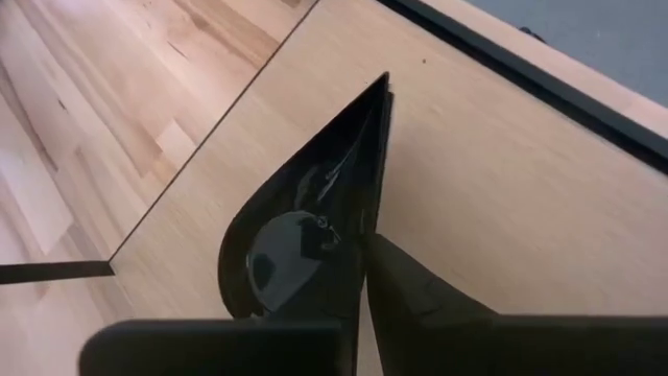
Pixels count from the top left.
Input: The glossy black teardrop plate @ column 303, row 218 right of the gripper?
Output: no
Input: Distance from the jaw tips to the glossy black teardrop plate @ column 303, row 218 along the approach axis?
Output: about 1.1 centimetres
